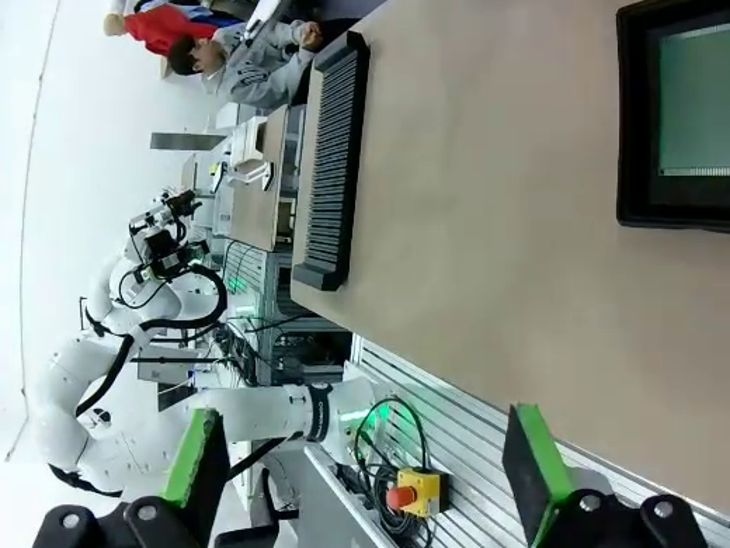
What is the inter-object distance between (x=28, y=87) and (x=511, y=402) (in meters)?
5.433

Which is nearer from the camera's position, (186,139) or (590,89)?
(590,89)

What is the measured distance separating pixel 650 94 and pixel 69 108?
17.703 feet

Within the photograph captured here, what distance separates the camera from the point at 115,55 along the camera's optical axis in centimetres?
445.3

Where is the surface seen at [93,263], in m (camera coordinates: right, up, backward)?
(-2.896, 0.110, -4.854)

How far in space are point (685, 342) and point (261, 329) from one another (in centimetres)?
182.3

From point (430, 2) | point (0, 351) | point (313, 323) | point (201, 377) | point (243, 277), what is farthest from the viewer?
point (0, 351)

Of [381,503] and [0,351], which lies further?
[0,351]

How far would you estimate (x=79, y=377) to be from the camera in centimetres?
90.9

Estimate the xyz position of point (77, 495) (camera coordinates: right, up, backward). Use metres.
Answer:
(-2.472, -1.926, -3.580)

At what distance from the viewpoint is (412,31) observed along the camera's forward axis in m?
0.736

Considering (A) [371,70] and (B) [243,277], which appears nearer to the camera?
(A) [371,70]

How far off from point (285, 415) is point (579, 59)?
33.06 inches

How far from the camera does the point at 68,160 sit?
4.485 m

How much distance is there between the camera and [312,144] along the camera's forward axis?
3.653ft

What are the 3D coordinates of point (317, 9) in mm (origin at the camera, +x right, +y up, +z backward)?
(-365, 2123, -3657)

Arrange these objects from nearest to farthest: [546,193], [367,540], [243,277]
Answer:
[546,193] → [367,540] → [243,277]

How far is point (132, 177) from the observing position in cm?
485.5

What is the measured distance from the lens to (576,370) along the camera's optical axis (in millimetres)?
437

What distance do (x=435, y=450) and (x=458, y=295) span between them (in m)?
0.401

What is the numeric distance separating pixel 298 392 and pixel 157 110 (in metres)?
4.722

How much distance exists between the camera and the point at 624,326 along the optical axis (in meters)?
0.390

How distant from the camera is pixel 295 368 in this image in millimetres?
2467
